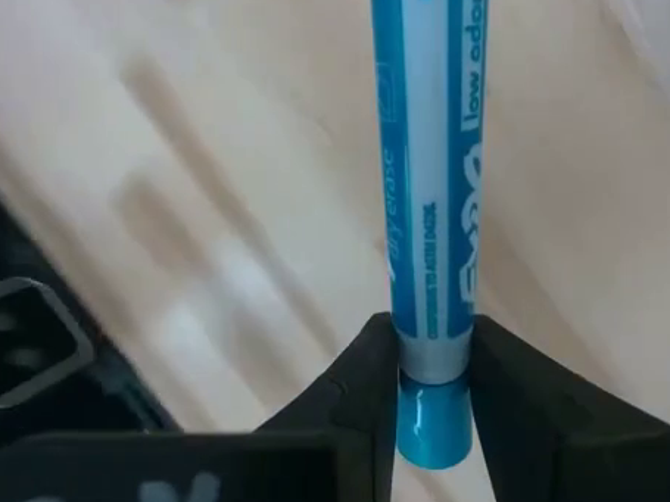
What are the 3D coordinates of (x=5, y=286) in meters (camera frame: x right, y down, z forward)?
(-0.138, 0.015, 0.215)

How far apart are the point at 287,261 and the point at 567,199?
0.10m

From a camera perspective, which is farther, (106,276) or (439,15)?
(106,276)

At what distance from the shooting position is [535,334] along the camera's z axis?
14.1 cm

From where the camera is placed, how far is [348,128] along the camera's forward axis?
0.478 ft

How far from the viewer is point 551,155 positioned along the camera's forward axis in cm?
12.2

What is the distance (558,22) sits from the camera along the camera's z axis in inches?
4.39

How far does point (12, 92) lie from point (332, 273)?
0.15m

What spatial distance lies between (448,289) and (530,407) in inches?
0.98

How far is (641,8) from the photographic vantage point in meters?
0.10

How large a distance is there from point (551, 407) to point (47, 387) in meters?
0.21

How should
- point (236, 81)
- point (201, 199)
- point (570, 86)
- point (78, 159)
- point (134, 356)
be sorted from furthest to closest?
point (134, 356) > point (78, 159) > point (201, 199) > point (236, 81) > point (570, 86)

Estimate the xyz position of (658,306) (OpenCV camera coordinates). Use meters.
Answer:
(0.089, 0.015, 0.122)

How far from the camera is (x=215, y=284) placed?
7.58 inches

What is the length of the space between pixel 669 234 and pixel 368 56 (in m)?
0.10

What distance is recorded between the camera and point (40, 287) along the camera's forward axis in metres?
0.22

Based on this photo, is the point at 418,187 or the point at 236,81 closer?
the point at 418,187

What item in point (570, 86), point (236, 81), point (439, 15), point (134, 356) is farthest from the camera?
point (134, 356)

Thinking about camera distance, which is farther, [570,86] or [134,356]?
[134,356]

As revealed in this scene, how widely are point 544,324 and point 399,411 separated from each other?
0.211ft

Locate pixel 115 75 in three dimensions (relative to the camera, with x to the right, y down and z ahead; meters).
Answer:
(-0.078, -0.063, 0.179)

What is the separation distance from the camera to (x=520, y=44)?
117 millimetres

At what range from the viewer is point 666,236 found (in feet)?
0.38
